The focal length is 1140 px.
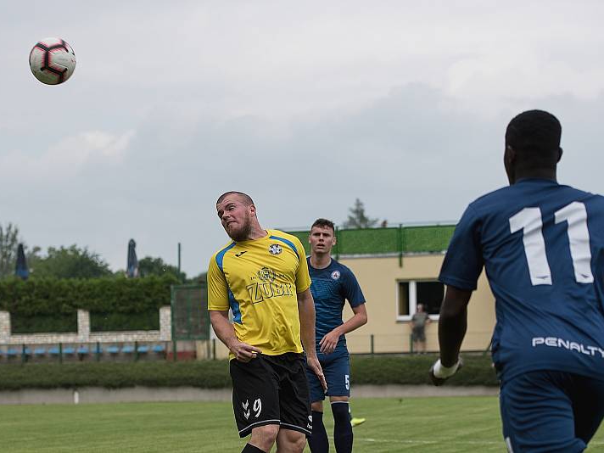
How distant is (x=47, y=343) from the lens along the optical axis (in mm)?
52888

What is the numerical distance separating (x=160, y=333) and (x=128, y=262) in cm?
825

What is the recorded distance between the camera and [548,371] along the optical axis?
4411mm

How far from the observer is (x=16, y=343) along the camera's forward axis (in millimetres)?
53676

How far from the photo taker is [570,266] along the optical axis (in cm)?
459

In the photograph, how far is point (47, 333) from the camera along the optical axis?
5561cm

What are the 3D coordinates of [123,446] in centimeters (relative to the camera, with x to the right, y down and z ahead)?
(-238, 294, 1518)

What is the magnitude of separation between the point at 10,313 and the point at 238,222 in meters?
51.1

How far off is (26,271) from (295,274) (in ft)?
171

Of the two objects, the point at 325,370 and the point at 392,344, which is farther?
the point at 392,344

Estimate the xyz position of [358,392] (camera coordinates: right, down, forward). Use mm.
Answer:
(1704, 5010, 34369)

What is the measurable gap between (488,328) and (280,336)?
103 ft

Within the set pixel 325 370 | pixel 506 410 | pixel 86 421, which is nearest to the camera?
pixel 506 410

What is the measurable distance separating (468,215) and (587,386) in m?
0.85

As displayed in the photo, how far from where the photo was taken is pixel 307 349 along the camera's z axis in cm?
861

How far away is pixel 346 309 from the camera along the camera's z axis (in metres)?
39.1

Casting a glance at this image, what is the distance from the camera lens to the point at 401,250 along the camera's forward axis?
40799 mm

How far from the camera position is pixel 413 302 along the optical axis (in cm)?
4070

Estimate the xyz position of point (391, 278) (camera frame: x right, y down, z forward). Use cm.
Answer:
(321, 187, 4074)

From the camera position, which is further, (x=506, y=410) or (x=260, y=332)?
(x=260, y=332)

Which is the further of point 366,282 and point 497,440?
point 366,282

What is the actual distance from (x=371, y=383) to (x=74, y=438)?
1784 centimetres

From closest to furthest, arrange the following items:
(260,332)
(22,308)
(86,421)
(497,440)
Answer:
(260,332) < (497,440) < (86,421) < (22,308)
